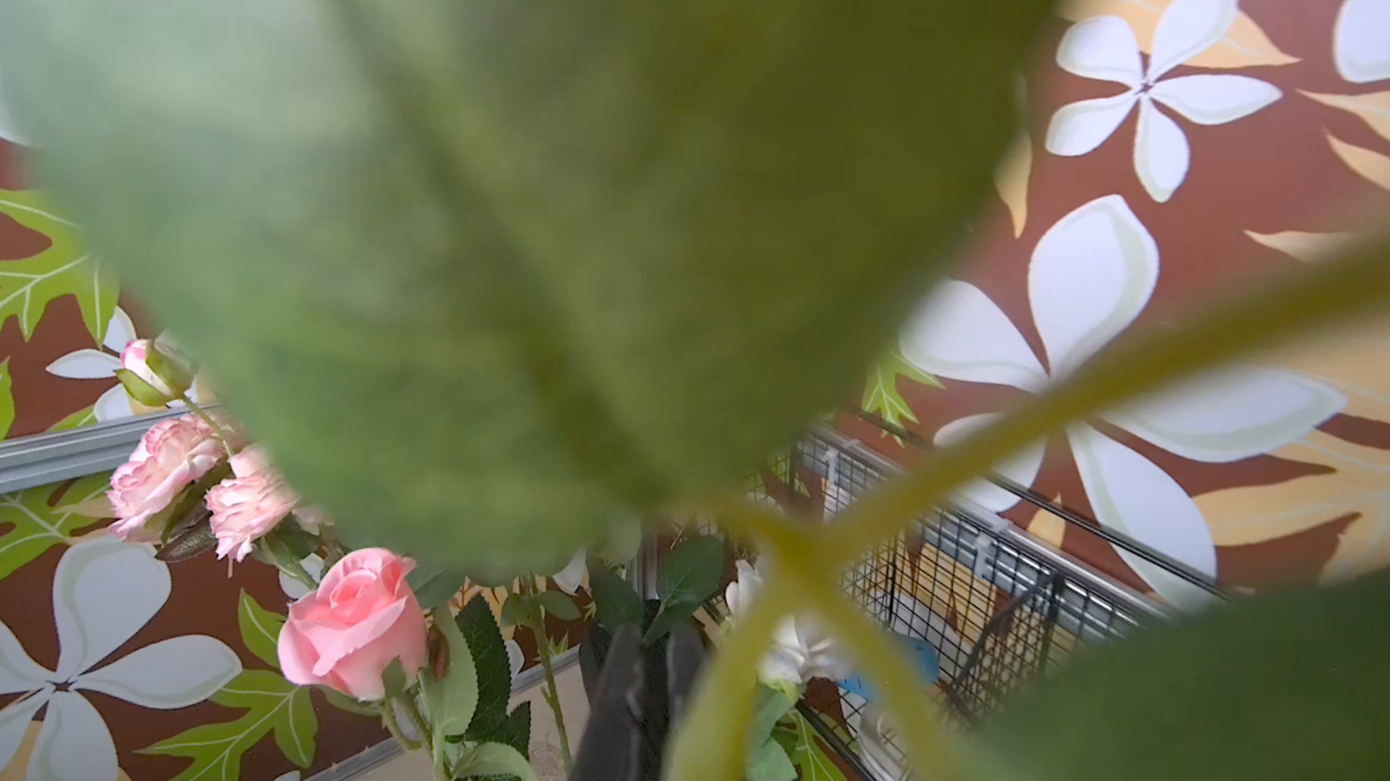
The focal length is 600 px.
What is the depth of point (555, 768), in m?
0.657
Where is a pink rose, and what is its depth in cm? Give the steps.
Location: (357, 623)
Edges: (293, 605), (426, 637)
Size in the image = sqrt((426 - 293)^2 + (637 - 605)^2) = 137 px
Physical size ≈ 5.6 cm
Distance = focal length * physical size / size in the image = 600 * 5.6 / 137 = 24.5 cm
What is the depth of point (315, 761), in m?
0.685
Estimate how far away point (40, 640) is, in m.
0.510
